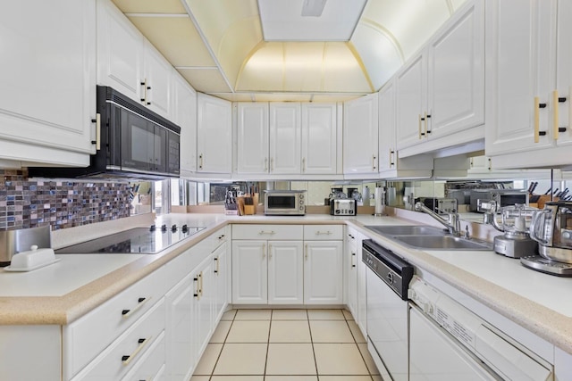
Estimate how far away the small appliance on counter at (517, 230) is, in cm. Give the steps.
Edge pixels: (515, 205), (514, 258)
Real size ≈ 23.8 cm
Apparent size = √((515 − 514)² + (258 − 205)²) = 53 px
Focal length ≈ 300 px
Depth = focal length × real size ÷ apparent size = 300 × 23.8 ÷ 53 = 134.7 cm
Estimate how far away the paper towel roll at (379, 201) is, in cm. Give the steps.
Edge pixels: (379, 186), (379, 216)
Real size ≈ 33.1 cm
Apparent size = 216 − 186 = 30 px
Depth = focal length × real size ÷ apparent size = 300 × 33.1 ÷ 30 = 331.0 cm
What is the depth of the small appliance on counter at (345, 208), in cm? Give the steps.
Edge pixels: (330, 206), (357, 206)
Real size ≈ 29.7 cm
Apparent size = 357 − 330 = 27 px
Depth = focal length × real size ÷ apparent size = 300 × 29.7 ÷ 27 = 330.0 cm
